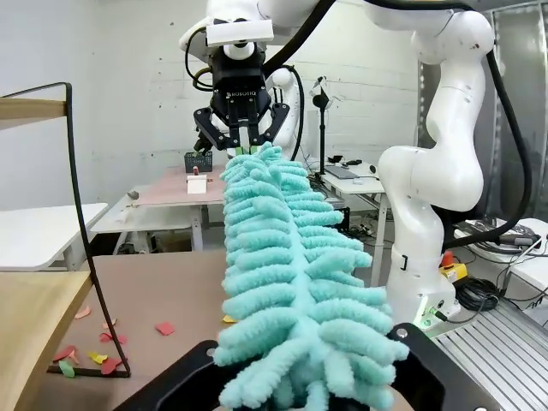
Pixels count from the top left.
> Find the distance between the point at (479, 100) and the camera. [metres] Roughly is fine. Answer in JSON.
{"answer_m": 0.5}
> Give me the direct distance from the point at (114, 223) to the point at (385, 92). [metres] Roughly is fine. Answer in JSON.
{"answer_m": 3.3}
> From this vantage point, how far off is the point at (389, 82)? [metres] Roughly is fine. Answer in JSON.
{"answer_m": 3.4}
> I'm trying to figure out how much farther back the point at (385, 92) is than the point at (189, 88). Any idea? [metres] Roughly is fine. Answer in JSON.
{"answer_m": 0.5}
